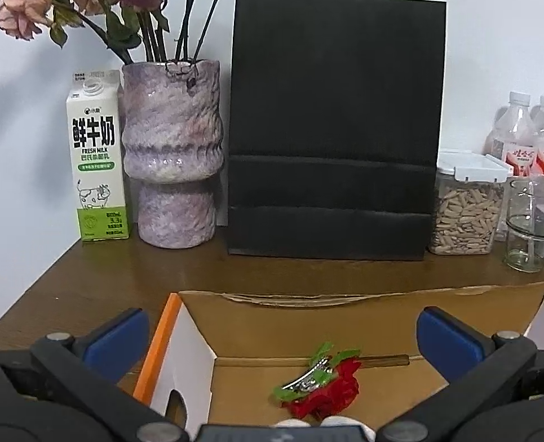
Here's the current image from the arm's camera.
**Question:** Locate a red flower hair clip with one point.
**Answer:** (327, 388)

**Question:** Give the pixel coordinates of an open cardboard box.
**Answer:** (344, 309)

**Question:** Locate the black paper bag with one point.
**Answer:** (335, 123)

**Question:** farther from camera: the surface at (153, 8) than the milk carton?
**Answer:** no

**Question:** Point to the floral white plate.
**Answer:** I don't see any floral white plate in this image.

